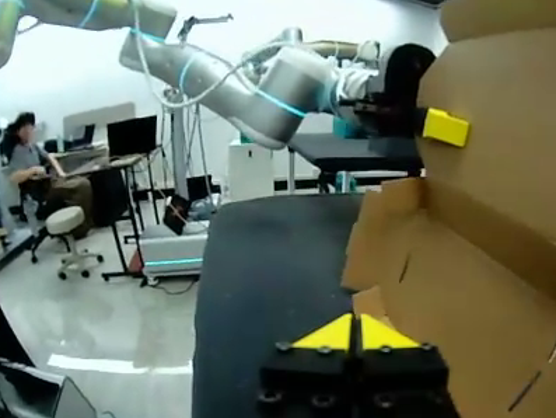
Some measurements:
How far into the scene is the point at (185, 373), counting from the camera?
3.5 ft
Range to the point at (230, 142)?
9.9 ft
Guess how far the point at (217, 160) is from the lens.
10.1 ft
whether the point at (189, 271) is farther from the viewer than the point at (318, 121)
Nope
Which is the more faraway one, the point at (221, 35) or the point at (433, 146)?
The point at (221, 35)
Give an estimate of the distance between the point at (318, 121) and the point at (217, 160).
3.8 ft
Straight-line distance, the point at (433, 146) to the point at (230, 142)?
9.6 ft
